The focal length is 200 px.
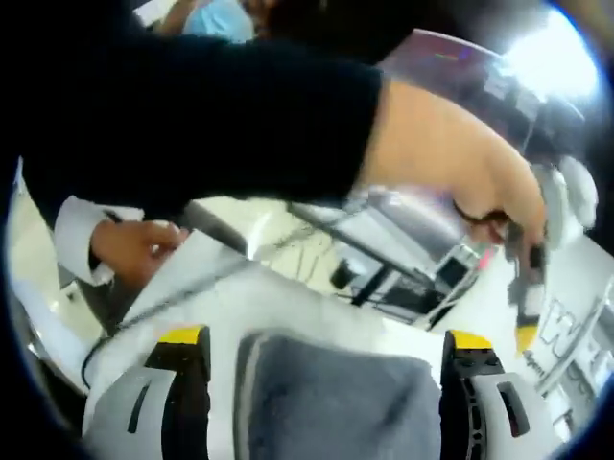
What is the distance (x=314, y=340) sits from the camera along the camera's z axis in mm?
217

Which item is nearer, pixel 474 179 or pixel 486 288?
pixel 474 179

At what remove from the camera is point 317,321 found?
0.25m

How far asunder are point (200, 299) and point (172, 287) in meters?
0.03

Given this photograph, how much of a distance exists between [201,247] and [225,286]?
6.6 centimetres

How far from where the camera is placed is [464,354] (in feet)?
0.22

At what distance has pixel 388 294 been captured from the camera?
6.603ft

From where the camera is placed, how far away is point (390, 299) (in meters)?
2.05

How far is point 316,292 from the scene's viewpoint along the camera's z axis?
0.32 metres

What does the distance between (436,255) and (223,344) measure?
0.32 metres

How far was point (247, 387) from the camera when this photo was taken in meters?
0.12

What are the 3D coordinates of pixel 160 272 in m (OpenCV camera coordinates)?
(-0.157, 0.034, 0.153)

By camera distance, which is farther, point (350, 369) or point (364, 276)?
point (364, 276)

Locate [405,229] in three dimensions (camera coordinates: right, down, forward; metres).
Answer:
(0.170, -0.018, 0.384)

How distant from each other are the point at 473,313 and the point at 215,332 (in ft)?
8.88

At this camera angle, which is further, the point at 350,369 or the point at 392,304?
the point at 392,304

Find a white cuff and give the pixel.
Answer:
(75, 240)

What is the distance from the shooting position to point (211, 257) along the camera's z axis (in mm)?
227
